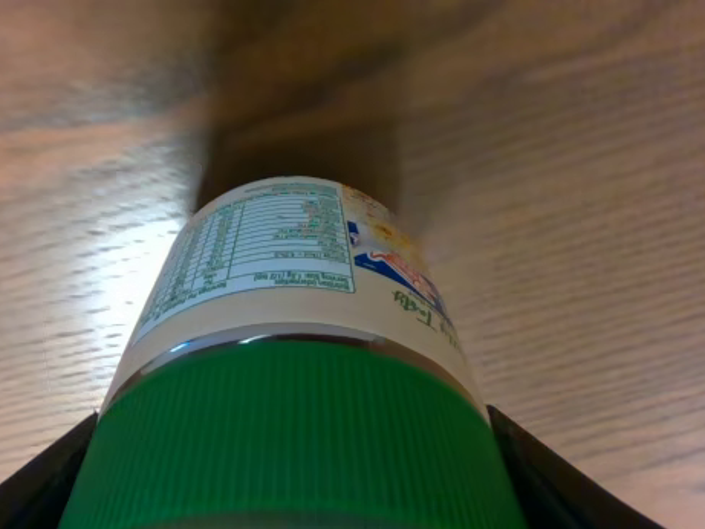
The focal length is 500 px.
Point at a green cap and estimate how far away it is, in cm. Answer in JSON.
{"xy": [282, 427], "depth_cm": 5.7}
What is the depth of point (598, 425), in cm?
18.4
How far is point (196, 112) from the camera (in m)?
0.129
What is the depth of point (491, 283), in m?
0.155
